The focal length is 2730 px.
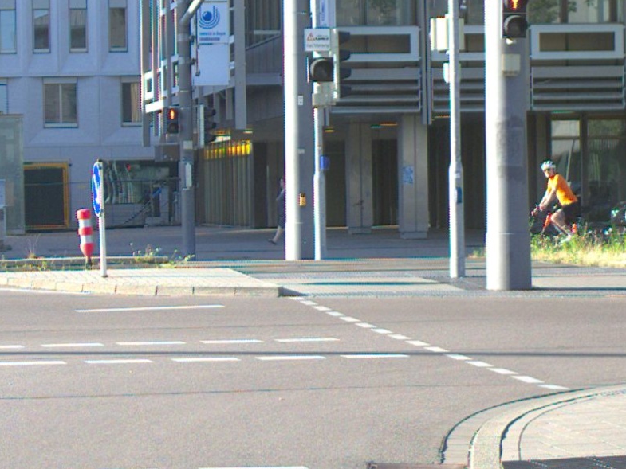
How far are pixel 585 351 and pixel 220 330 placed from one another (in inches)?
149

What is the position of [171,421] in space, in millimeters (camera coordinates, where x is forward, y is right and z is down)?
(16115, -833, 1099)

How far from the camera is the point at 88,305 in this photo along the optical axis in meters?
27.7

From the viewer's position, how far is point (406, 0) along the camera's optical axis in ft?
238

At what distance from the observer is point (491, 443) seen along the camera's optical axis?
15020mm

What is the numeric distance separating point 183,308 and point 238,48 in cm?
4024

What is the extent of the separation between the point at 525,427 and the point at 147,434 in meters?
2.17

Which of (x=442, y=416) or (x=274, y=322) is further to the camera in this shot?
(x=274, y=322)

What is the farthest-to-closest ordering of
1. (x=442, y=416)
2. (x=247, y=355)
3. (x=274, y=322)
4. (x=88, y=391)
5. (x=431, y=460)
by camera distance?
(x=274, y=322) > (x=247, y=355) > (x=88, y=391) > (x=442, y=416) > (x=431, y=460)

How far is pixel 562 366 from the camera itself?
67.3ft

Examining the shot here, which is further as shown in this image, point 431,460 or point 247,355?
point 247,355

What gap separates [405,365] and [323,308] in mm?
6012

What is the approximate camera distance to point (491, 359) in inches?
838

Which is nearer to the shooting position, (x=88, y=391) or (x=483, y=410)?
(x=483, y=410)

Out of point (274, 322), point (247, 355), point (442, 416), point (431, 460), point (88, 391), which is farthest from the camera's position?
point (274, 322)

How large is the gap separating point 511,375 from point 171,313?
23.7ft

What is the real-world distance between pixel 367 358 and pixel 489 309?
5.56 m

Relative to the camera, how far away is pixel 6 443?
14856 mm

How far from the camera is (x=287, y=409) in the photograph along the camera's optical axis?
17022 mm

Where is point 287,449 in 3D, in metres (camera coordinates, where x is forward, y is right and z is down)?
(14.63, -0.14, 1.14)

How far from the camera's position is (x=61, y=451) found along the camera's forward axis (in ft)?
47.3

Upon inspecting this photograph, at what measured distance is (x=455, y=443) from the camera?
15.0m

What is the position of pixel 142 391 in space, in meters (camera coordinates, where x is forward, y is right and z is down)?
(18.37, -1.15, 1.05)
